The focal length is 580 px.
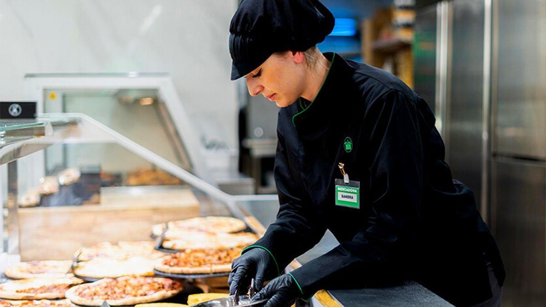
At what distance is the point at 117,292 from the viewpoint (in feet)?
5.98

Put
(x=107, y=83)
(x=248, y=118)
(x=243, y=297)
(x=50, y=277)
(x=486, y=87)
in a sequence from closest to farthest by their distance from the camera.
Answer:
(x=243, y=297) < (x=50, y=277) < (x=107, y=83) < (x=486, y=87) < (x=248, y=118)

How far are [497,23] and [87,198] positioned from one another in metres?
2.72

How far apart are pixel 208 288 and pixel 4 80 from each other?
1.47 metres

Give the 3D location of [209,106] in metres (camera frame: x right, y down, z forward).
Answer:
(-0.46, -0.34, 4.21)

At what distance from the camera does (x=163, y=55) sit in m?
3.98

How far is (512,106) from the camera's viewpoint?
3605 millimetres

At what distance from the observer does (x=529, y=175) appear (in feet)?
11.4

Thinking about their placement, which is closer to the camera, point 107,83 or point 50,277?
point 50,277

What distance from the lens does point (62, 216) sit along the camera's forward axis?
252cm

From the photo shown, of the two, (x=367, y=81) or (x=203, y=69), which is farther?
(x=203, y=69)

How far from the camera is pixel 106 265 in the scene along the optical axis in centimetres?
211

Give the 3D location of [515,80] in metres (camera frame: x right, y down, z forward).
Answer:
(1.48, -0.45, 3.57)

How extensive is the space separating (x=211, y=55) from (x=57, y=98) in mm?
1247

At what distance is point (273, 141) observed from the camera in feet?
19.7

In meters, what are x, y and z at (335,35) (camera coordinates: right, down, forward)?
(0.77, -1.46, 7.20)

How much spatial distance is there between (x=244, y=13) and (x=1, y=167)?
3.67ft

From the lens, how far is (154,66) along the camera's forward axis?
3.95 meters

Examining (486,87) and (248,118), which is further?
(248,118)

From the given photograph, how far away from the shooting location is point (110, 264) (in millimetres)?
2129

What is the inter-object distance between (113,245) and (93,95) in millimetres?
1316

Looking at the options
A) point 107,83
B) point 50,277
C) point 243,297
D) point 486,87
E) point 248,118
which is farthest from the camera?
point 248,118

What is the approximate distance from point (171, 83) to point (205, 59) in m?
0.89
